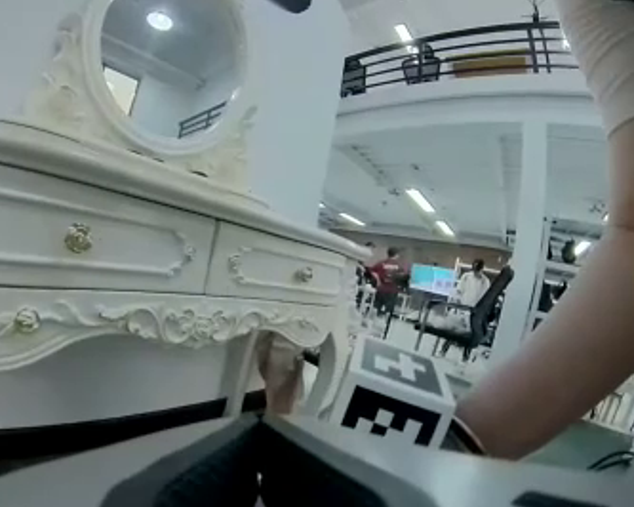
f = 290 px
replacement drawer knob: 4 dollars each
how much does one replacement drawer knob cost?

a replacement drawer knob costs 4 dollars.

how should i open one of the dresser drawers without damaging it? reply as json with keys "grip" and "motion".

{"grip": "hold the knob gently but firmly", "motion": "pull straight out slowly, without twisting"}

Which is further into the scene, the spot seen at (61,243) or point (191,67)?

Point (191,67)

How distant is point (174,107) from the spot seen at (61,243)? No need to be exact.

663 mm

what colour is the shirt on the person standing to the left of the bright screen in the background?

dark red

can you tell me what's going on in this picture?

it's a low, wide view of an ornate dressing table with a mirror, with someone's arm on the right and people working in a big open room behind.

